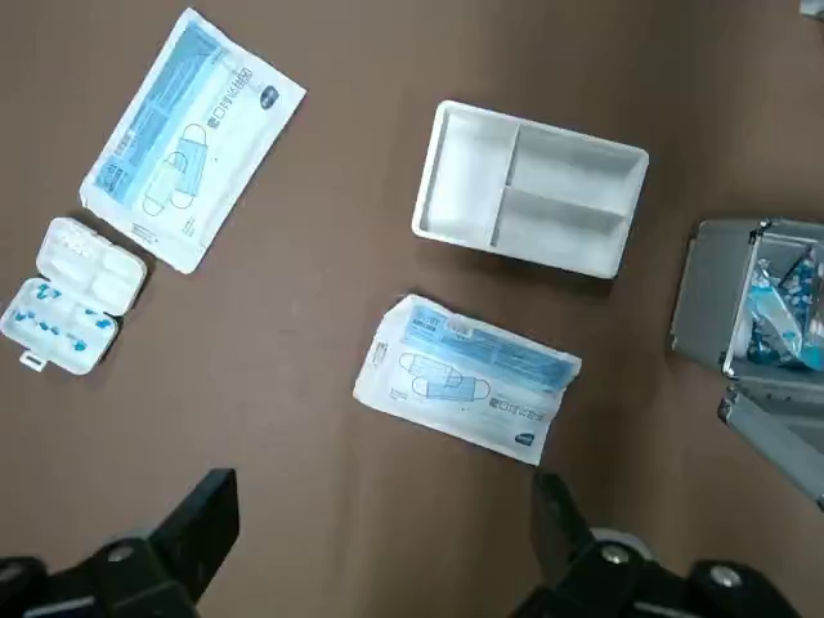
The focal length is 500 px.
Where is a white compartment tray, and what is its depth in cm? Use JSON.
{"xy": [516, 187], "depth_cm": 56.5}
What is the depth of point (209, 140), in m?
0.542
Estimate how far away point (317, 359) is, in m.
0.595
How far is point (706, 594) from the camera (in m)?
0.086
